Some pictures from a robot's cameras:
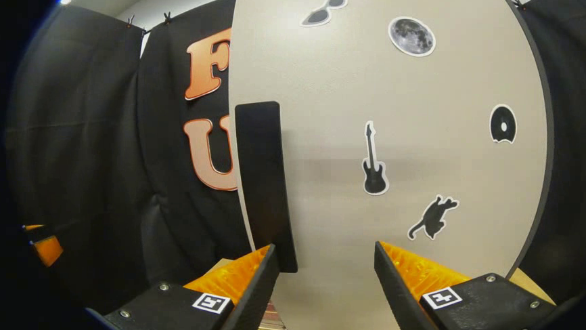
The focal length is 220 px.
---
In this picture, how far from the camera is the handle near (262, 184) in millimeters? 161 mm
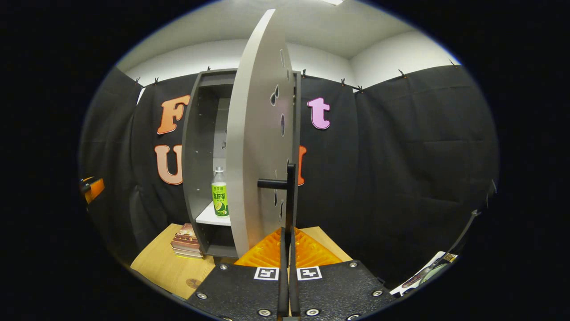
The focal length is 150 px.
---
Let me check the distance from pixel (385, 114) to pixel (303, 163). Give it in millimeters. 803 mm
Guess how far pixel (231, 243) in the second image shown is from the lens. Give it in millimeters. 613 mm
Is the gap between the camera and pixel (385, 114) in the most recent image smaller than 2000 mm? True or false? true
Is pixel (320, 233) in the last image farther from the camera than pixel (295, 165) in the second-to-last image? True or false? true
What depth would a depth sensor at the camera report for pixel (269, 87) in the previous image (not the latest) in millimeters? 204 mm
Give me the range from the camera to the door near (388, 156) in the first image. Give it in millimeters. 189 mm
